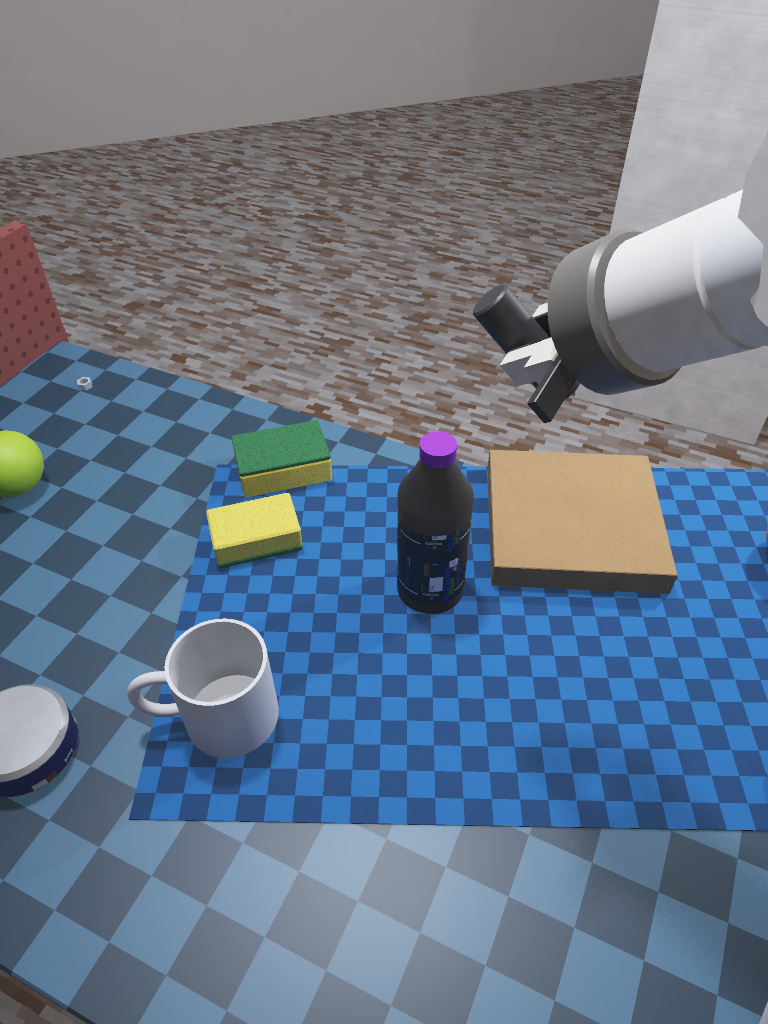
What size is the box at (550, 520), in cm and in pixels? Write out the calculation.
Real span ≈ 17.3 cm
Opposite edges: (489, 518), (664, 525)
Span in the image = √((664 − 489)² + (525 − 518)²) = 175 px
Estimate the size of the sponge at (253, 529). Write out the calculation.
Real span ≈ 8.5 cm
Opposite edges: (212, 539), (297, 520)
Span in the image = √((297 − 212)² + (539 − 520)²) = 87 px
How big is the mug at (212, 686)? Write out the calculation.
Real span ≈ 11.0 cm
Opposite edges: (173, 645), (263, 741)
Span in the image = √((263 − 173)² + (741 − 645)²) = 132 px
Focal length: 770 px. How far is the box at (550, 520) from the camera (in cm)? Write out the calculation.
Distance = focal length × real span / span in the image = 770 × 17.3 / 175 = 76.1 cm
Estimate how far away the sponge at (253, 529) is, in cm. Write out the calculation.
Distance = focal length × real span / span in the image = 770 × 8.5 / 87 = 75.2 cm
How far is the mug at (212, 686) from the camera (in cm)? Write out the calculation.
Distance = focal length × real span / span in the image = 770 × 11.0 / 132 = 64.2 cm
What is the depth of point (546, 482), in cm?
80.8
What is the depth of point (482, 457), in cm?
197.7
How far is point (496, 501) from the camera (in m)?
0.79
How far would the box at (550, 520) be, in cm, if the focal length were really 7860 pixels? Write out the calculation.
Distance = focal length × real span / span in the image = 7860 × 17.3 / 175 = 777.0 cm
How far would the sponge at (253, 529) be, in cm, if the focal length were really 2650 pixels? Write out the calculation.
Distance = focal length × real span / span in the image = 2650 × 8.5 / 87 = 258.9 cm
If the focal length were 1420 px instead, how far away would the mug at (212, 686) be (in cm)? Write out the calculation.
Distance = focal length × real span / span in the image = 1420 × 11.0 / 132 = 118.3 cm
